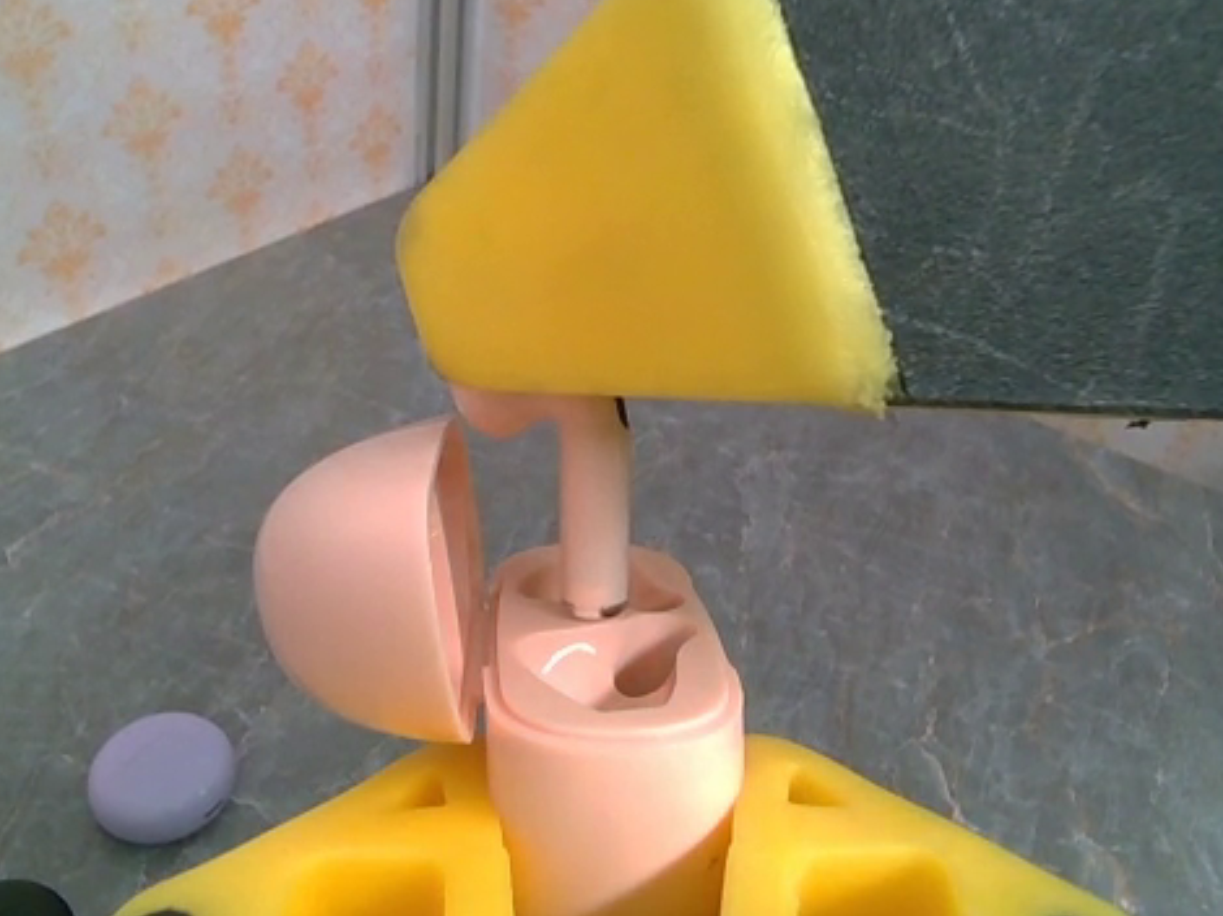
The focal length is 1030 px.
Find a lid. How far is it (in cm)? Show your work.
Position in the image: (368, 550)
Opposite edges: (369, 438), (369, 727)
Size in the image = 727 - 438 = 289 px
Actual size ≈ 2.2 cm
Distance from the camera = focal length * actual size / size in the image = 1030 * 2.2 / 289 = 7.8 cm
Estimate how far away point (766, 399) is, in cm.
6.9
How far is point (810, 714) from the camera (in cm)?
44.3
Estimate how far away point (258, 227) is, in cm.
76.4
